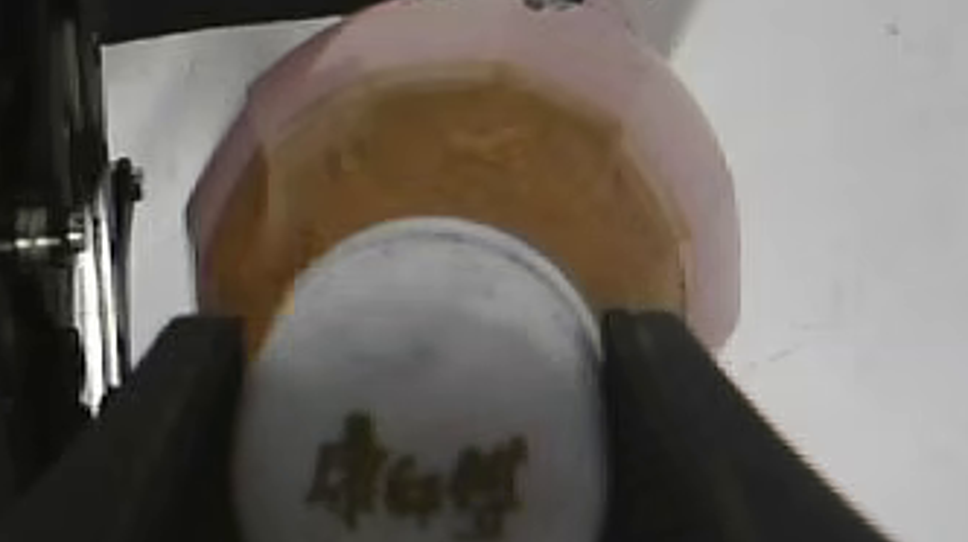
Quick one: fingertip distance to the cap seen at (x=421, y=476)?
2.0cm
